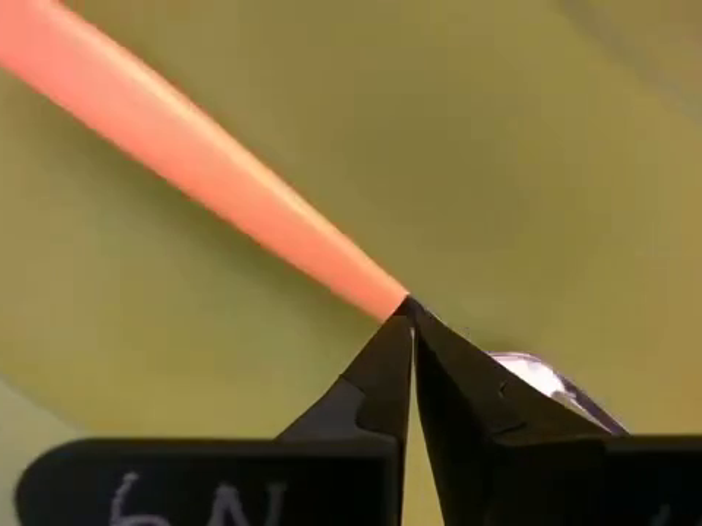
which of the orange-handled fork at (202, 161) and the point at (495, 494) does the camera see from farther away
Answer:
the orange-handled fork at (202, 161)
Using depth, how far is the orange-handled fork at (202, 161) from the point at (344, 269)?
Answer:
4.3 centimetres
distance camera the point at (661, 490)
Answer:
3.4 centimetres
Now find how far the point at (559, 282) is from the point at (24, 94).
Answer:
14.5 centimetres
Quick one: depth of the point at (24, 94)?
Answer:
12.3 centimetres
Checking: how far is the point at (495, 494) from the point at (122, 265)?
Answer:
10.9 centimetres
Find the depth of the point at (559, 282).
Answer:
12.3 centimetres
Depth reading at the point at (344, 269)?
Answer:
12.2 centimetres
